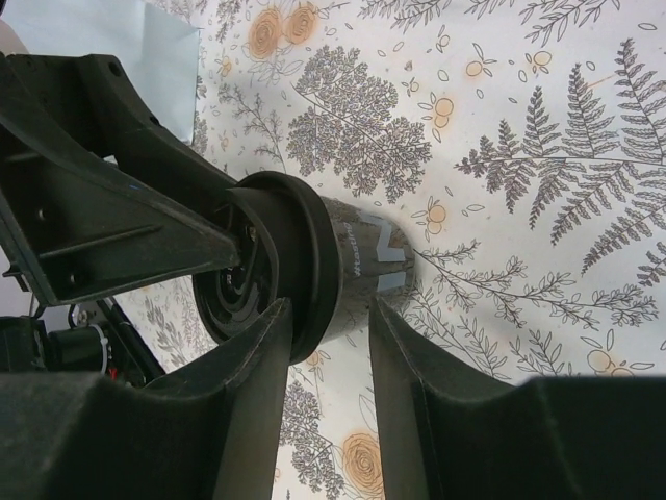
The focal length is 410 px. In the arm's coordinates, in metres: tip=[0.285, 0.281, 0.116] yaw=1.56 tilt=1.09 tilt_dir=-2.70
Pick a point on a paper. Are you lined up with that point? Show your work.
Paper: pixel (156, 47)
Spot straight below the gripper: (448, 295)
Error right in the picture ≈ -0.245 m
Error up in the picture ≈ 0.209 m
Picture right, in the arm's axes = (cos(yaw), sin(yaw)) = (cos(1.56), sin(1.56)) = (0.011, 1.000)
Picture up, in the arm's axes = (-sin(yaw), cos(yaw)) = (-1.000, 0.011)
Move = error right × picture right + error up × picture up = -0.245 × (0.011, 1.000) + 0.209 × (-1.000, 0.011) = (-0.212, -0.243) m
Goal = tip + move = (0.285, 0.281) + (-0.212, -0.243) = (0.073, 0.038) m
Length of the move = √((-0.212)² + (-0.243)²) = 0.322 m
Lined up (within 0.02 m)? 0.322 ≥ 0.02, so no
